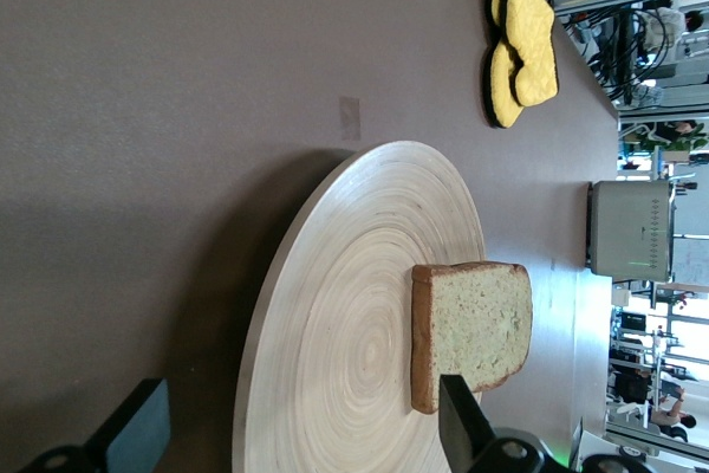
[request] Suppose someone nudged the bread at pixel (479, 319) closer to the gripper. In the camera's view, would it shift left or right?
[reply] left
[request] For someone facing the lens head-on, which arm, left or right, would have to reach across their body to touch the bread at pixel (479, 319)?
[reply] right
